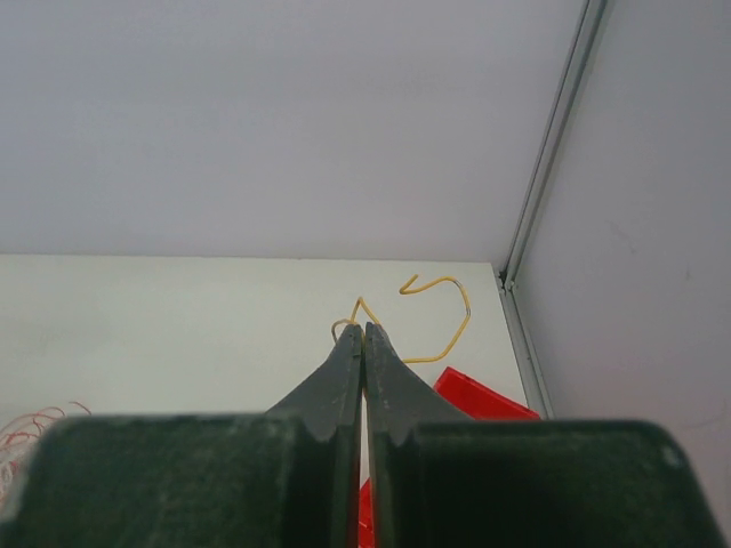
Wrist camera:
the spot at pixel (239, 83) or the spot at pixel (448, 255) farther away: The spot at pixel (448, 255)
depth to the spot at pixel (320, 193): 828 mm
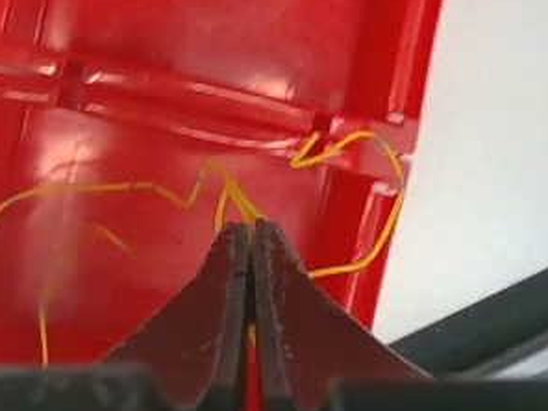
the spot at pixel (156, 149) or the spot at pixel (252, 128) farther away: The spot at pixel (156, 149)
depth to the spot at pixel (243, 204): 322 mm
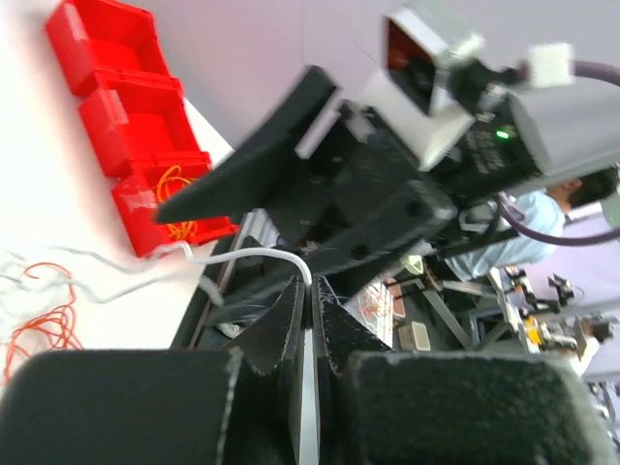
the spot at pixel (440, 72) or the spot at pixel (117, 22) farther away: The spot at pixel (117, 22)
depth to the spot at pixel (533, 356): 33 mm
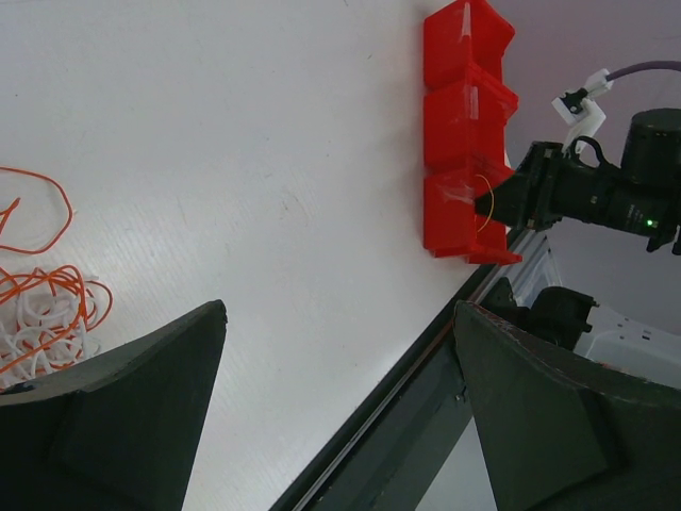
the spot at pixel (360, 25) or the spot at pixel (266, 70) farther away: The spot at pixel (360, 25)
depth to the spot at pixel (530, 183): 467 mm
